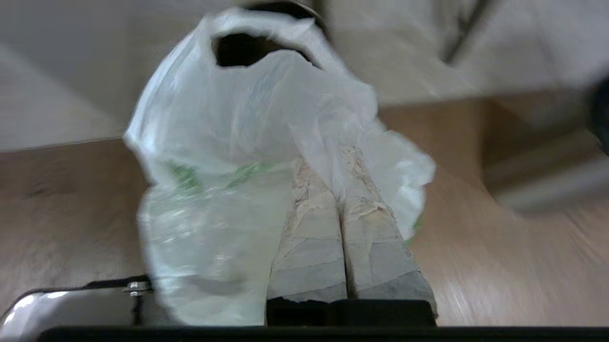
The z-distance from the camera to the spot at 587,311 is 25.5in.
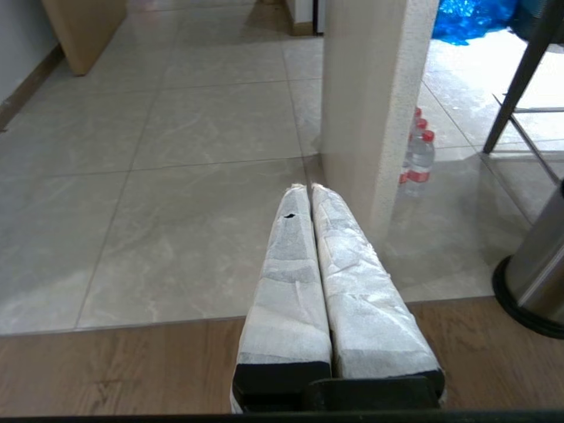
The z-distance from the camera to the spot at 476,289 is 36.5in.
